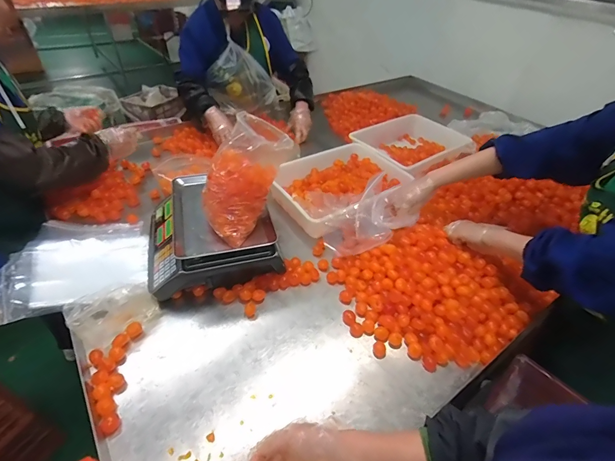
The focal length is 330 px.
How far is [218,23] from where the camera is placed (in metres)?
1.287

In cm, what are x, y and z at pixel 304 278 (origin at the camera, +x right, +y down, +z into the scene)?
(-0.9, 12.6, 87.4)

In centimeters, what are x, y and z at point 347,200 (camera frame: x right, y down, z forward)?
(12.1, -9.1, 101.7)

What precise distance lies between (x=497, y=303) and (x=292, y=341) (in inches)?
19.47

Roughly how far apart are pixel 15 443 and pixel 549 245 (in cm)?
166.9

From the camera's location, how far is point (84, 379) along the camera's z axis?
0.642 metres

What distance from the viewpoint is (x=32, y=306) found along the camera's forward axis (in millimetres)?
696

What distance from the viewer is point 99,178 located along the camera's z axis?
107.4 cm

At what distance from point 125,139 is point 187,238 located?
495 mm

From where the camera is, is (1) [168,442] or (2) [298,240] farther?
(2) [298,240]

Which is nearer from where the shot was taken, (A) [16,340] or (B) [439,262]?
(B) [439,262]

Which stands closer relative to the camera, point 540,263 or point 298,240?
point 540,263

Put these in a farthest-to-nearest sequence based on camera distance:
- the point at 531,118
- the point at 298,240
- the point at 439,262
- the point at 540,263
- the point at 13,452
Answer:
the point at 531,118
the point at 13,452
the point at 298,240
the point at 439,262
the point at 540,263

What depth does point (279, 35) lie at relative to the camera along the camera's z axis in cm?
135.9

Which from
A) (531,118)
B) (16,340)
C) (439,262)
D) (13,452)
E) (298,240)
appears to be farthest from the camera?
(531,118)

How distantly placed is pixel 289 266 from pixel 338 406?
35.5 cm

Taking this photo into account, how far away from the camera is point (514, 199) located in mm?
1096

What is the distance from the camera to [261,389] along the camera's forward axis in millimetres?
661

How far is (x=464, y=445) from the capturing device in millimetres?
382

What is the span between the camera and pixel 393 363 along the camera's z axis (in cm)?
72.7

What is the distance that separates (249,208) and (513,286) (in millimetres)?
697

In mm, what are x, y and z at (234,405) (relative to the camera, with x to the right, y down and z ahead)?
(-140, 336, 639)

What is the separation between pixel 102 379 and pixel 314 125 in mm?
1269
